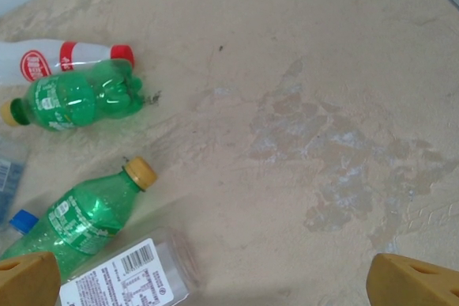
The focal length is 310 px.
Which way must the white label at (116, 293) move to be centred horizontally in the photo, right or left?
right

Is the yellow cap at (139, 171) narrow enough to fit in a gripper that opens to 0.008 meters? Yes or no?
No

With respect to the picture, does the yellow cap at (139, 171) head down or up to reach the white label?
down

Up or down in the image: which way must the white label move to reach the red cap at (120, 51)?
up

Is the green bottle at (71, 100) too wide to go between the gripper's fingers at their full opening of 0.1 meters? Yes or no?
No

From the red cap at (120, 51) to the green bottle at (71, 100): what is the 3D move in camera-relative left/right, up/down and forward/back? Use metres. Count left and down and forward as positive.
(0.038, 0.063, -0.040)

